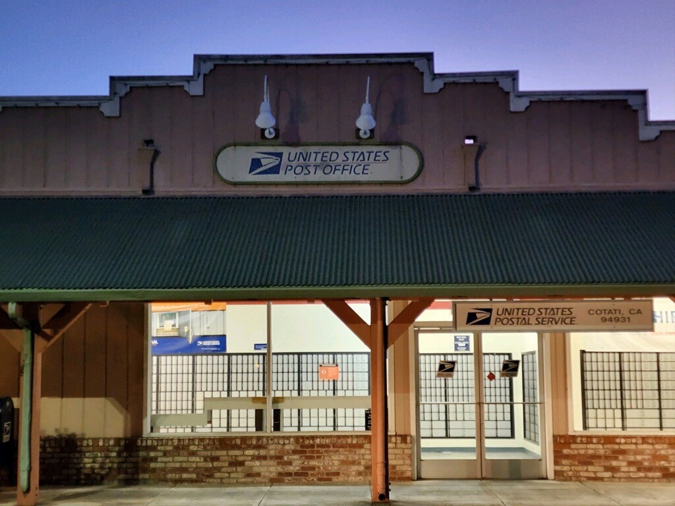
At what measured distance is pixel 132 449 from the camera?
457 inches

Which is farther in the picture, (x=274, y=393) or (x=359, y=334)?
(x=274, y=393)

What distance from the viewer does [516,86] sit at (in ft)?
39.5

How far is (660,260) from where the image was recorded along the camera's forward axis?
957 centimetres

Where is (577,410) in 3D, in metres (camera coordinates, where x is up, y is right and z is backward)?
(-2.62, 4.00, -11.74)

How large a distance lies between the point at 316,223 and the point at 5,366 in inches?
225

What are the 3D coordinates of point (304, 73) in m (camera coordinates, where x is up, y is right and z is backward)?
(3.11, -0.56, -12.18)

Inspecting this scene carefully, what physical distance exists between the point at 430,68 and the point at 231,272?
17.1 feet

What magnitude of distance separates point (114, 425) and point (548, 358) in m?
7.32

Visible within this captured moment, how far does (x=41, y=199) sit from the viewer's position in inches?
470

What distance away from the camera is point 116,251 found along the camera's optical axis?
33.3ft

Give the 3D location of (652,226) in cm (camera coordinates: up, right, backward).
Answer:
(40, 474, -1057)

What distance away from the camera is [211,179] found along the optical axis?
39.5 ft

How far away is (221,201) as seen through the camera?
11.8 metres

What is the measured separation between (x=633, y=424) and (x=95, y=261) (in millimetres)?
8932

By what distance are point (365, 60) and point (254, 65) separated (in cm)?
192

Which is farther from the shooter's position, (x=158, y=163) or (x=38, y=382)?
(x=158, y=163)

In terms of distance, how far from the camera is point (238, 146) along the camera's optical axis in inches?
474

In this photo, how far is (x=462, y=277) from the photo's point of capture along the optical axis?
9.30m

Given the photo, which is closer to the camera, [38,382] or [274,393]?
[38,382]

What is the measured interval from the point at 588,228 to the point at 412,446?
4.50 meters
